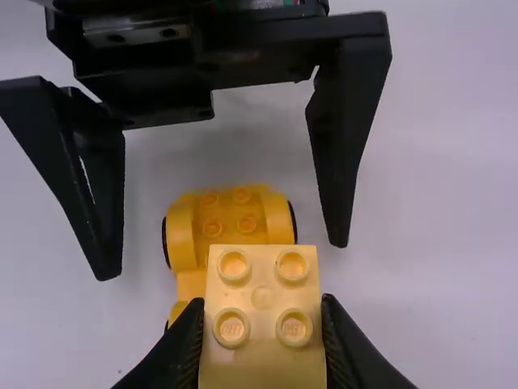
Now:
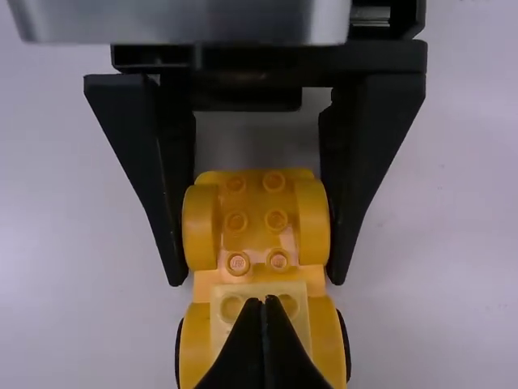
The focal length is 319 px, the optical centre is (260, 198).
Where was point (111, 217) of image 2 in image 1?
[55, 270]
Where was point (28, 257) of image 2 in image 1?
out of view
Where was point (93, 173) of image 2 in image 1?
[42, 232]
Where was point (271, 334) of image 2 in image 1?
on the gripper
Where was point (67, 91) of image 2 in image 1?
[26, 166]
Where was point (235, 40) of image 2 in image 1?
moved
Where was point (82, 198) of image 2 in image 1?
[29, 255]
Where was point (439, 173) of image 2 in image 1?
hidden
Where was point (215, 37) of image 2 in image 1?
moved
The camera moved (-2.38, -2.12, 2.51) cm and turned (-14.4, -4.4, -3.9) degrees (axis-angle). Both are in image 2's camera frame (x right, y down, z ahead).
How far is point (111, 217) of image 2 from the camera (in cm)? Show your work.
Match in image 1: (55, 270)
Lens distortion: small
Without the rotation = (55, 270) rotated by (14.4, 4.4, 3.9) degrees = (90, 175)
Parallax in y = 175 − 217 = -42 px
Pixels from centre = 175 − 198 = -23 px
Depth = (focal length × move down − pixels from centre × move ahead) ÷ parallax = (319 × (-2.12) − (-23) × 2.51) ÷ (-42) = (-676.28 − (-57.73)) ÷ (-42) = -618.55 ÷ (-42) = 14.7 cm
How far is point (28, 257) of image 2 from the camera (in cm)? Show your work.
Match in image 1: out of view, so can't triangulate
Estimated depth ≈ 14.3 cm
